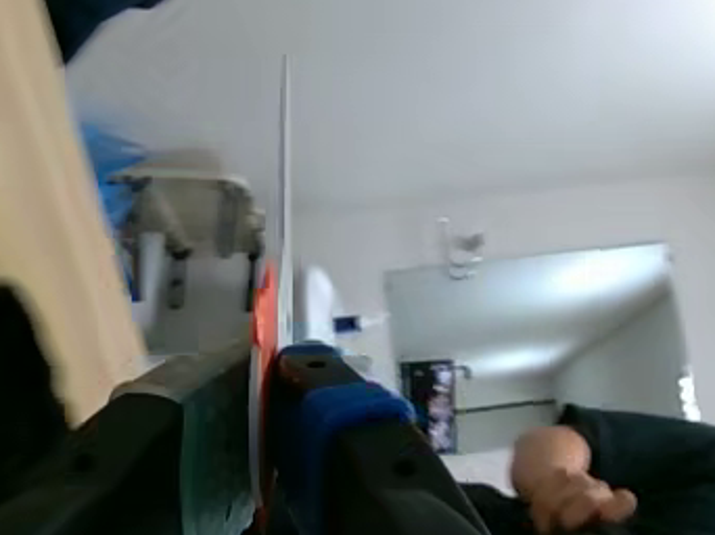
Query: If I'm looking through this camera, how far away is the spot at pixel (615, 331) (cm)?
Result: 300.5 cm, roughly.
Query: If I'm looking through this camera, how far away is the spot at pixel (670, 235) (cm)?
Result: 252.1 cm, roughly.
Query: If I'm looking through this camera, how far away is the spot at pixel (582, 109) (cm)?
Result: 209.5 cm, roughly.
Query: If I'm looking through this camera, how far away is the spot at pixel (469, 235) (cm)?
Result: 259.4 cm, roughly.
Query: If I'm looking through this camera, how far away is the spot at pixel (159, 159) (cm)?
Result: 217.9 cm, roughly.
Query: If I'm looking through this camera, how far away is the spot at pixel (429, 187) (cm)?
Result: 249.5 cm, roughly.
